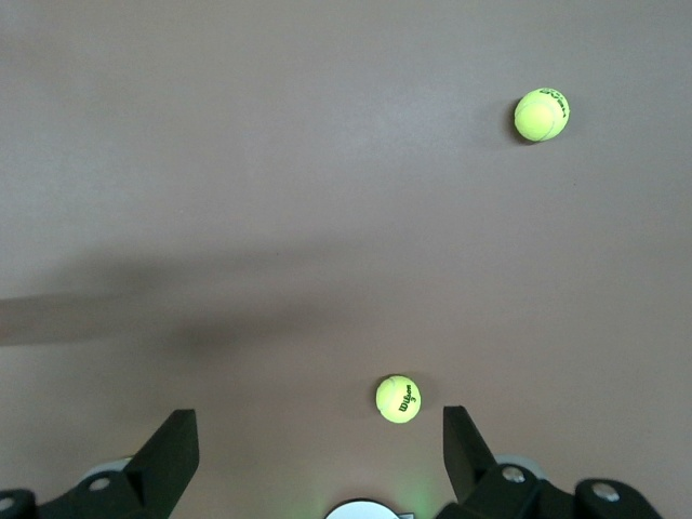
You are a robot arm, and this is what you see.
A string stretched from the surface at (417, 273) to the surface at (297, 435) would measure 338 mm.
The z-distance from the camera to the surface at (417, 273) is 637 mm.
The distance of the surface at (256, 498) from the surface at (557, 67) is about 831 mm.
Comparing the surface at (454, 133) and the surface at (297, 435), the smaller distance from the camera belongs to the surface at (454, 133).
The actual distance between the surface at (454, 133) and the surface at (533, 270) is close to 239 mm.
The surface at (557, 67) has a depth from the camera of 574 mm.
